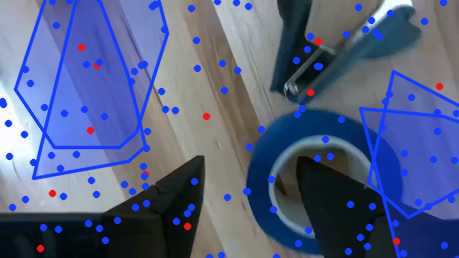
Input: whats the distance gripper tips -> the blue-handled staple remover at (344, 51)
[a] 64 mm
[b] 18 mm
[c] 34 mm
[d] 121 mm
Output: [a] 64 mm
